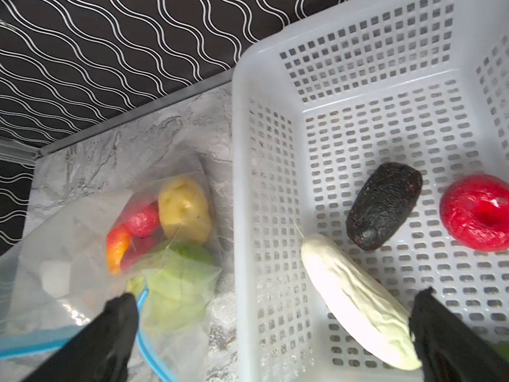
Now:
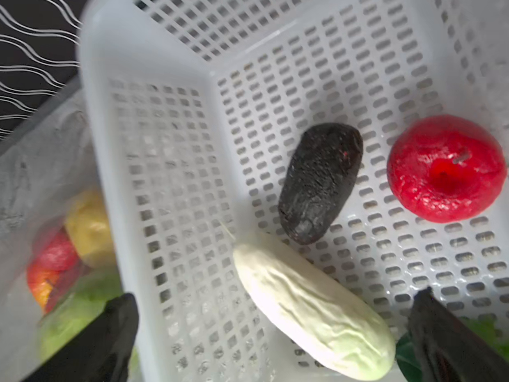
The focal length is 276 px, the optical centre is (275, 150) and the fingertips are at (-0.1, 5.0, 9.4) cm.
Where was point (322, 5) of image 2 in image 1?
[401, 84]
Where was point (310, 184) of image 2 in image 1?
[381, 202]
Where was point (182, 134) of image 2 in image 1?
[280, 149]
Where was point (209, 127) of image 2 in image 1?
[295, 150]
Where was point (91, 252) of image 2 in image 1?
[173, 223]
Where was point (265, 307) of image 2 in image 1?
[325, 291]
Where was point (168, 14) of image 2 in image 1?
[296, 65]
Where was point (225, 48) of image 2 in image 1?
[321, 96]
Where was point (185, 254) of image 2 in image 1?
[263, 235]
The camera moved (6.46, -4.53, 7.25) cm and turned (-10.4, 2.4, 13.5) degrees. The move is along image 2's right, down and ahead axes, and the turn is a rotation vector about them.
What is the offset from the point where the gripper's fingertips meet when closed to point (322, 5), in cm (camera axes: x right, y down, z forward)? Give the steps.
Same point in image 1: (401, 84)
Lens distortion: small
Corrected for the turn = (401, 84) rotated by (10.4, -2.4, -13.5) degrees = (370, 1)
Shift in x = 370 - 322 = 48 px
Pixels from centre = 370 - 275 = 95 px
Depth = (focal length * move right - pixels from centre * move ahead) / shift = (276 * 6.46 - 95 * 7.25) / 48 = (1782.96 - 688.75) / 48 = 1094.21 / 48 = 22.8 cm
Right of the camera ≈ 3.9 cm
Down from the camera ≈ -11.2 cm
From the fingertips = (right, down, depth) - fingertips = (3.9, -11.2, 22.8) - (-0.1, 5.0, 9.4) = (4.0, -16.2, 13.4) cm
If I closed now, would that point be between the fingertips? no
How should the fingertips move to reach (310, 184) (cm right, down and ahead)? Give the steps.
Same point in image 1: (381, 202)
Lens distortion: small
Corrected for the turn = (381, 202) rotated by (10.4, -2.4, -13.5) degrees = (370, 127)
Shift in x = 370 - 310 = 60 px
Pixels from centre = 370 - 275 = 95 px
Depth = (focal length * move right - pixels from centre * move ahead) / shift = (276 * 6.46 - 95 * 7.25) / 60 = (1782.96 - 688.75) / 60 = 1094.21 / 60 = 18.2 cm
Right of the camera = (x - centre x) * depth / focal length = (310 - 275) * 18.2 / 276 = 2.3 cm
Down from the camera = (y - centre y) * depth / focal length = (184 - 150) * 18.2 / 276 = 2.2 cm
From the fingertips = (right, down, depth) - fingertips = (2.3, 2.2, 18.2) - (-0.1, 5.0, 9.4) = (2.4, -2.8, 8.8) cm
If I closed now, would that point be between the fingertips? no
